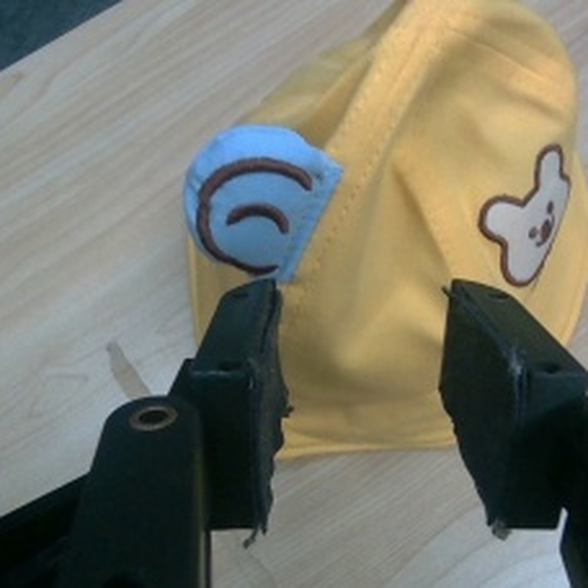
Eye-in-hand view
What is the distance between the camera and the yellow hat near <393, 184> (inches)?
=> 6.9 inches or so.
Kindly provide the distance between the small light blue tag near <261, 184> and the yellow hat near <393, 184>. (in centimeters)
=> The distance is about 5.1 centimeters.
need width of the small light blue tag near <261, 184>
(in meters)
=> It's about 0.038 meters across.
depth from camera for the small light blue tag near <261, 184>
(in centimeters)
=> I'd say 14.3 centimeters.
